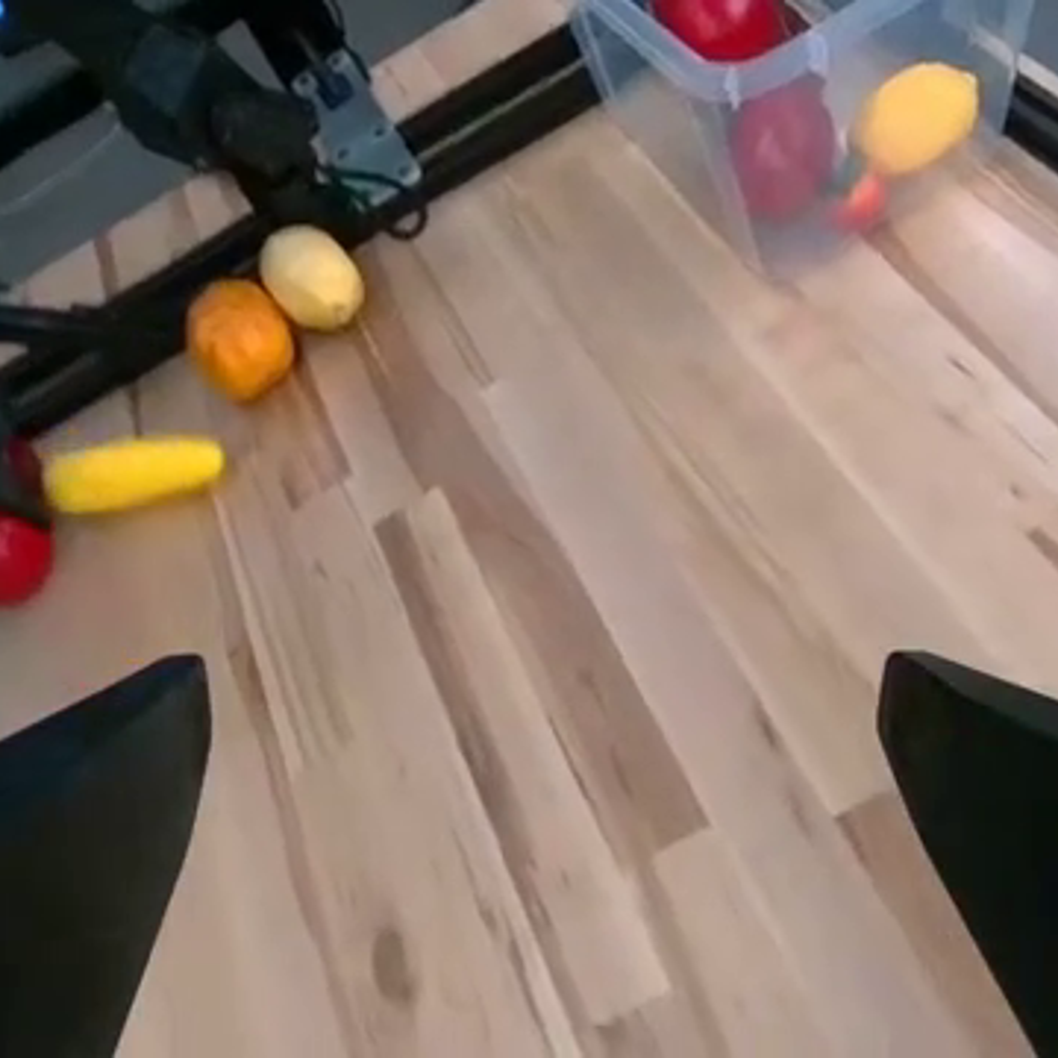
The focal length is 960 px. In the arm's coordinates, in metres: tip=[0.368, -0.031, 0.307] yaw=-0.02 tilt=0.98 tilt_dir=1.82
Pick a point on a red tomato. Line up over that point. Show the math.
Red tomato: at (780, 130)
Spot straight below the gripper: (808, 1002)
Offset right in the picture ~ 0.057 m (measured parallel to the ground, though from here the point appears left of the landing spot)
Offset up in the picture ~ 0.342 m
Picture right, in the arm's axes = (cos(yaw), sin(yaw)) = (cos(-0.02), sin(-0.02)) = (1.000, -0.020)
Picture up, in the arm's axes = (-sin(yaw), cos(yaw)) = (0.020, 1.000)
Move = offset right * picture right + offset up * picture up = 0.057 * (1.000, -0.020) + 0.342 * (0.020, 1.000) = (0.064, 0.341) m
Target = tip + move = (0.368, -0.031) + (0.064, 0.341) = (0.432, 0.310) m
Length of the move = sqrt(0.064**2 + 0.341**2) = 0.347 m
Already lined up (within 0.02 m)? 0.347 >= 0.02, so no
